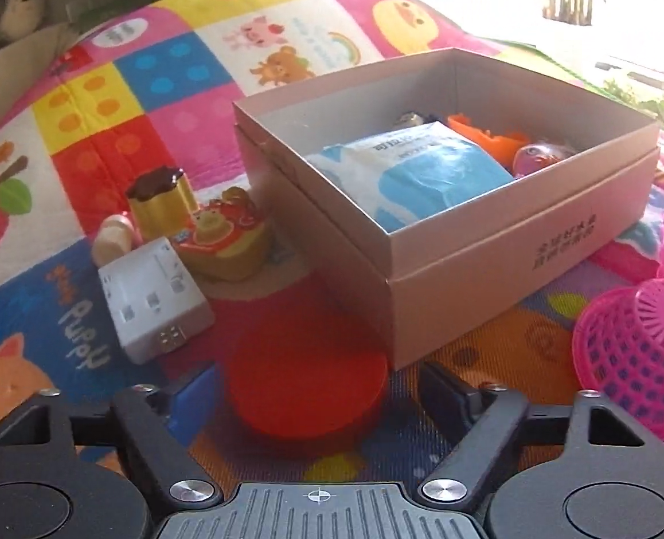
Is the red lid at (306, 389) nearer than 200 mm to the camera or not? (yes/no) yes
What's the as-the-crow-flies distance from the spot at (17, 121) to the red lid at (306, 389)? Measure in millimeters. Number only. 400
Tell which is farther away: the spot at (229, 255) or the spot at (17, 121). spot at (17, 121)
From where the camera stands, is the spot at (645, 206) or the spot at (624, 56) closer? spot at (645, 206)
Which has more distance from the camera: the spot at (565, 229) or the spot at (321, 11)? spot at (321, 11)
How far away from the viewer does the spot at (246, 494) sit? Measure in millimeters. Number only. 60
